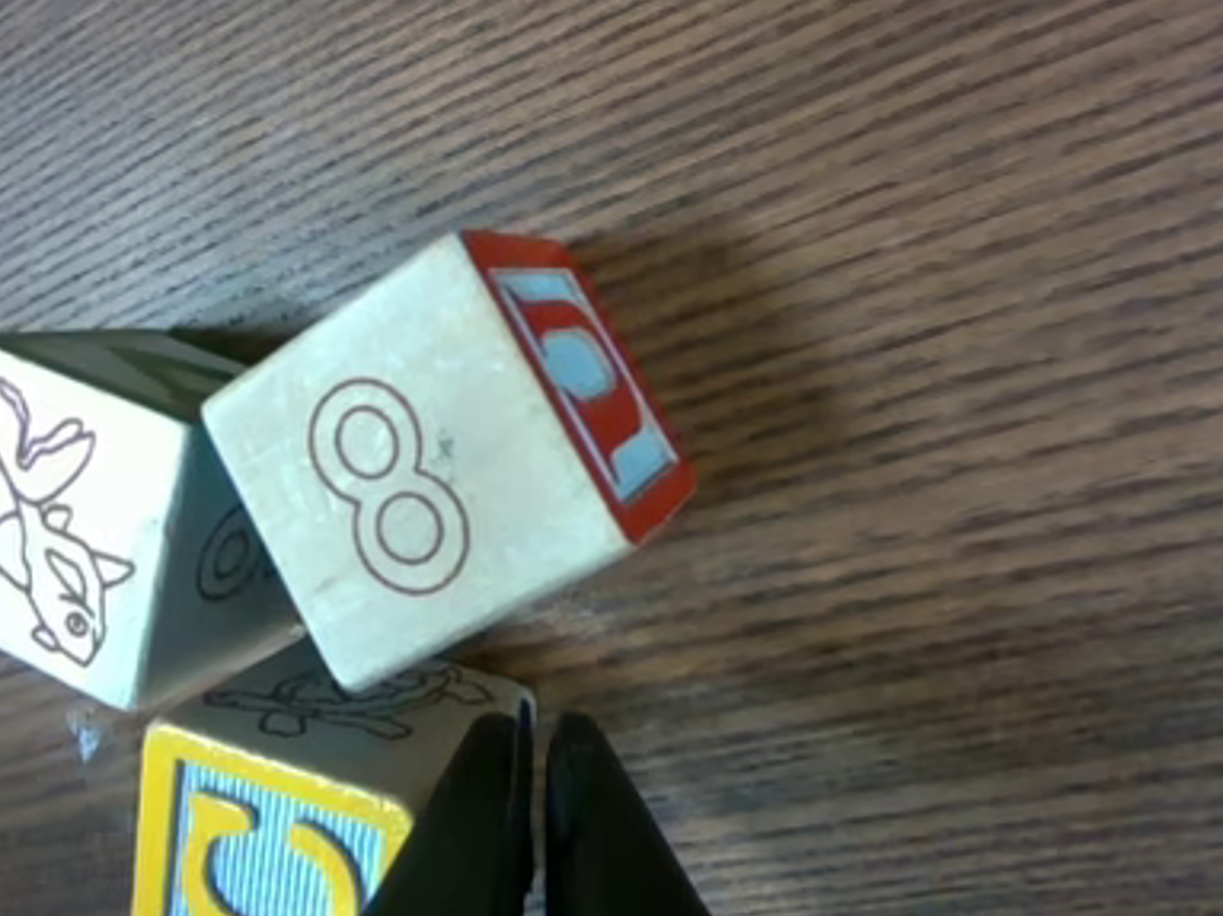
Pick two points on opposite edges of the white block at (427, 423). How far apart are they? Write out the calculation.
Real span ≈ 2.9 cm
Edge pixels: (354, 297), (530, 601)
Span in the image = √((530 − 354)² + (601 − 297)²) = 351 px
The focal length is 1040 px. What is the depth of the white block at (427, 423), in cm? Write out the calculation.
Distance from the camera = focal length × real span / span in the image = 1040 × 2.9 / 351 = 8.6 cm
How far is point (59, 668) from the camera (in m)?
0.102
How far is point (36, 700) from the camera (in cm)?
14.3
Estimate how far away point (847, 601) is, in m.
0.104
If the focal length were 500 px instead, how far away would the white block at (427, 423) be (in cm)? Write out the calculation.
Distance from the camera = focal length × real span / span in the image = 500 × 2.9 / 351 = 4.1 cm
